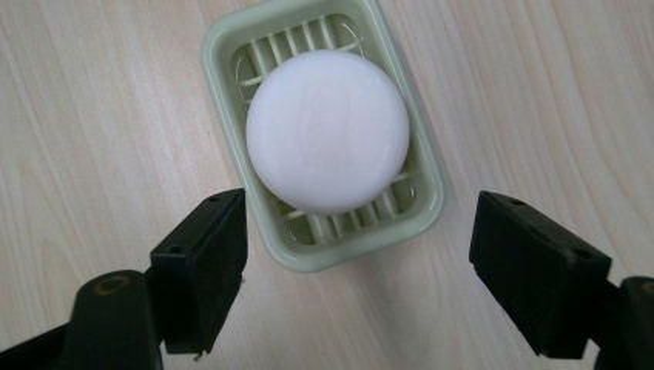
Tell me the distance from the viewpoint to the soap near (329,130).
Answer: around 5.0 inches
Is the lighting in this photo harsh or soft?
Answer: Soft and fairly even.
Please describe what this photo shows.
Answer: A round white bar of soap sits in a pale green, slatted soap dish on a light wood-grain surface. The view is from above, with a black gripper finger reaching in from each side at the bottom of the picture.
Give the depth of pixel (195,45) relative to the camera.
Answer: around 7.2 inches
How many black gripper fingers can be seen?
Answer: Two.
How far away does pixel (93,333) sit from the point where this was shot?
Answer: around 2.0 inches
